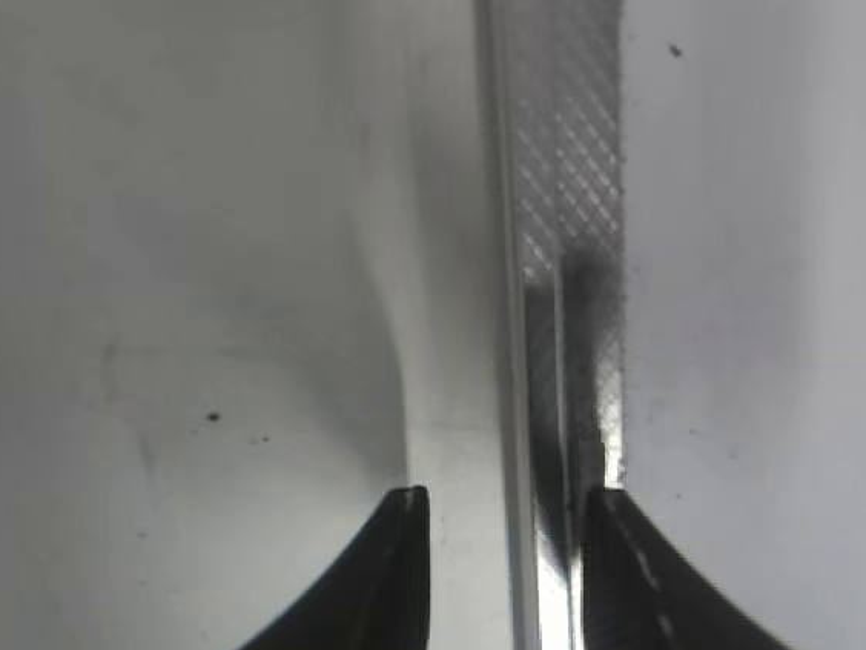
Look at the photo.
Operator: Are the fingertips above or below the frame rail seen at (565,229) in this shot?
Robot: Below
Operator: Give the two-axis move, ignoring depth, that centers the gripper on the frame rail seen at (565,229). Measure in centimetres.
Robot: Right: 0.9 cm; up: 5.2 cm
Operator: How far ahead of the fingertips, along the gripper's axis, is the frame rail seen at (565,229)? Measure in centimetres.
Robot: Around 0.8 cm
